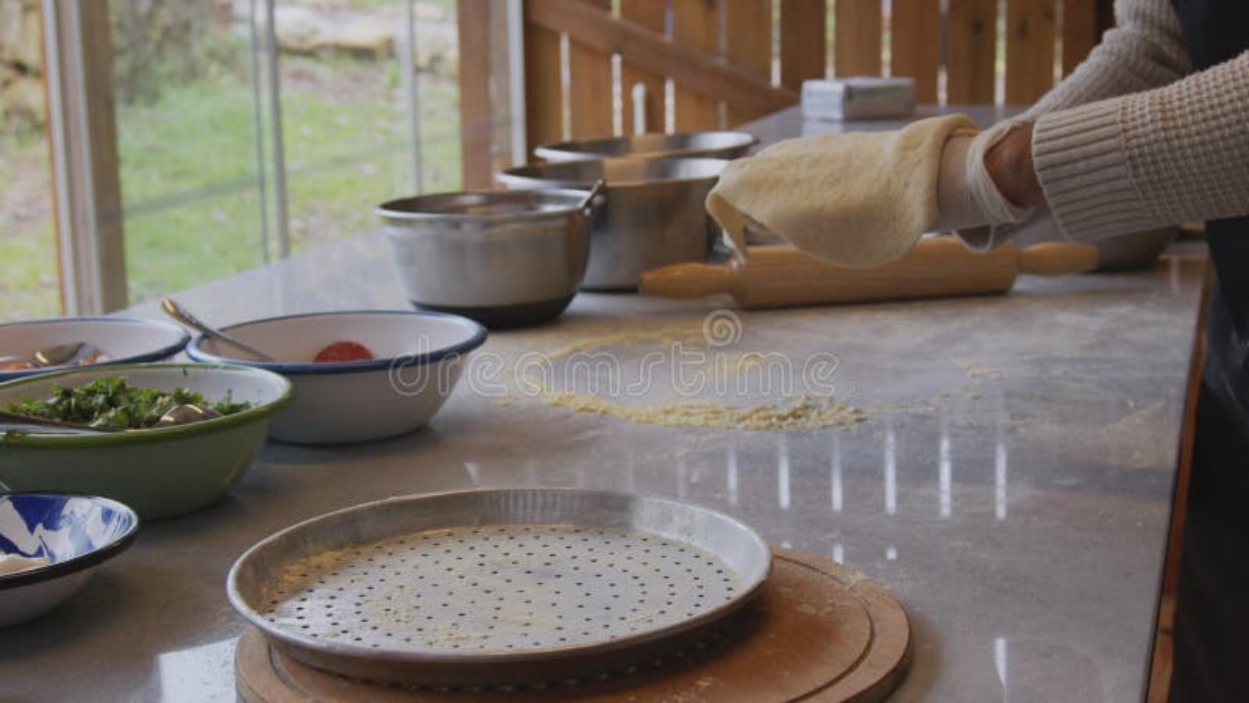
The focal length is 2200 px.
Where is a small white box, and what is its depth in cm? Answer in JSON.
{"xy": [857, 99], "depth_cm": 353.2}
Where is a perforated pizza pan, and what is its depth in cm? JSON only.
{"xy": [495, 583], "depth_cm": 135.9}
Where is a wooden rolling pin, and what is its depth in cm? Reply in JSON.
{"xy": [867, 285], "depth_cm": 215.1}
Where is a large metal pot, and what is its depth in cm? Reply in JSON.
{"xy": [636, 211], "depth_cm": 218.6}
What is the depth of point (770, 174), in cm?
167.4
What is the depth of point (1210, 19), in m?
1.865
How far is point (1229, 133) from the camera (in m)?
1.515
